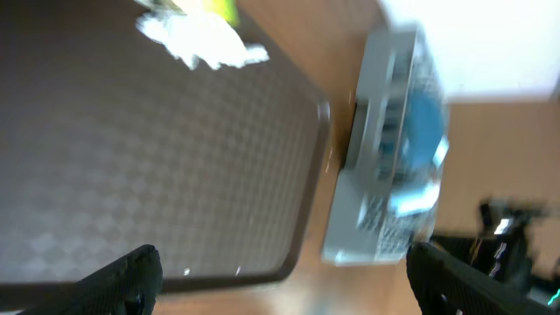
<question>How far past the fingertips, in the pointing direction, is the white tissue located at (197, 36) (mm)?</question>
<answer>218 mm ahead.</answer>
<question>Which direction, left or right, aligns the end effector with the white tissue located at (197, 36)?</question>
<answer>Hmm, left.</answer>
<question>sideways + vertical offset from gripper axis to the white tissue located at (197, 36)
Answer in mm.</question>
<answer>You'd move 80 mm left and 58 mm up.</answer>
